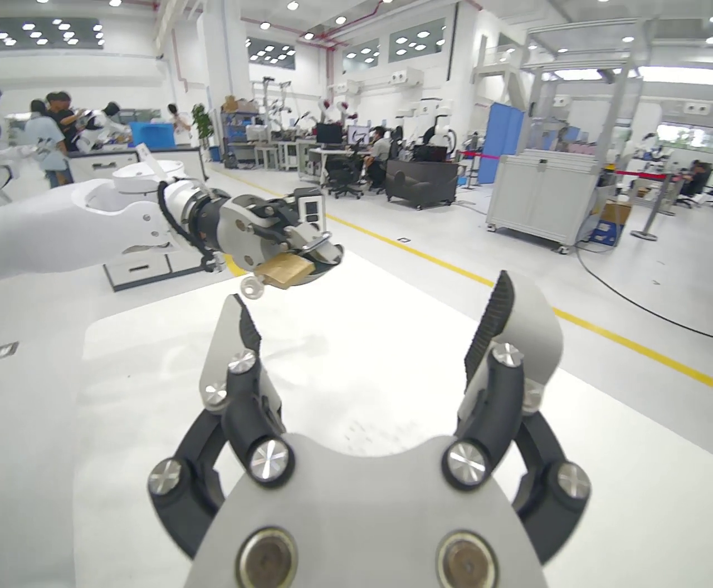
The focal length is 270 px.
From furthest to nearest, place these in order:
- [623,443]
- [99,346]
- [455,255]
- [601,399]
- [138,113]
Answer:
[138,113]
[455,255]
[99,346]
[601,399]
[623,443]

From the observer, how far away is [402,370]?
403 mm

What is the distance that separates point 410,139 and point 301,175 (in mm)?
2421

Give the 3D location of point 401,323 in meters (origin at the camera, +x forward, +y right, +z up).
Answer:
(0.506, 0.077, -0.077)

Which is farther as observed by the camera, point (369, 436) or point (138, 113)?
point (138, 113)

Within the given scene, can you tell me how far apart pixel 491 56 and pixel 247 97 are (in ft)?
17.427

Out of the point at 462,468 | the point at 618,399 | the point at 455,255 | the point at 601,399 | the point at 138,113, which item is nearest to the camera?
the point at 462,468

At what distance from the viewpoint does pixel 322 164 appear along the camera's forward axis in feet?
15.999

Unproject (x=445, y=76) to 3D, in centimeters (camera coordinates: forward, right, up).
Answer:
(579.2, 188.2, 466.7)

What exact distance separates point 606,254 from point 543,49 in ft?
7.630

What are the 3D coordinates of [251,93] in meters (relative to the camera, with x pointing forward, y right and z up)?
(5.452, -2.389, 4.081)

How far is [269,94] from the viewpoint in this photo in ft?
19.476

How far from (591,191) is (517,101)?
14.818 ft

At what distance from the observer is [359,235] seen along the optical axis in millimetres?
3195

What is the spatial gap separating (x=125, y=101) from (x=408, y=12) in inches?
253.60

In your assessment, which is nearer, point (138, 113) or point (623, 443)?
point (623, 443)

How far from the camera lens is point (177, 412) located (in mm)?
337

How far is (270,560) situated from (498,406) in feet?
0.203

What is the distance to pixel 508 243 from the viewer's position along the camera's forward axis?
2.963m

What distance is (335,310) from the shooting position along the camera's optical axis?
0.543 m

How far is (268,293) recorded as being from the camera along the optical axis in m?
0.601

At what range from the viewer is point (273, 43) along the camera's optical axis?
19.499ft
